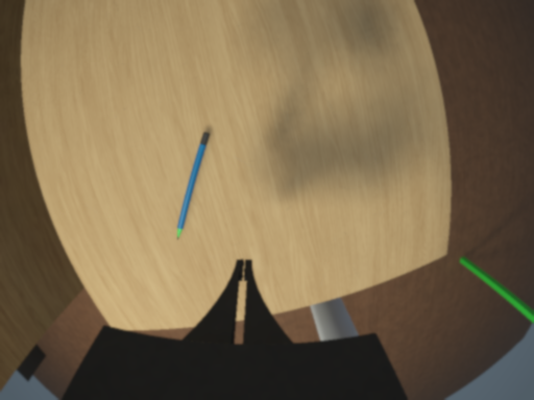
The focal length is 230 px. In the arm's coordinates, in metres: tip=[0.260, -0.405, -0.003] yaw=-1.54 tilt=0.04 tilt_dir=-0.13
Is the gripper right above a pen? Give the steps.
Pen: pixel (192, 181)
Where the gripper would land: (247, 223)
Gap right in the image: about -0.059 m
Gap up in the image: about 0.050 m
Image right, in the arm's axes = (cos(yaw), sin(yaw)) = (cos(-1.54), sin(-1.54)) = (0.031, -1.000)
Image up, in the arm's axes = (-sin(yaw), cos(yaw)) = (1.000, 0.031)
Move = gap right * image right + gap up * image up = -0.059 * (0.031, -1.000) + 0.050 * (1.000, 0.031) = (0.048, 0.061) m
Goal = tip + move = (0.260, -0.405) + (0.048, 0.061) = (0.308, -0.344) m
Distance to move = sqrt(0.048^2 + 0.061^2) = 0.078 m
Lined up (within 0.02 m)? 0.078 >= 0.02, so no
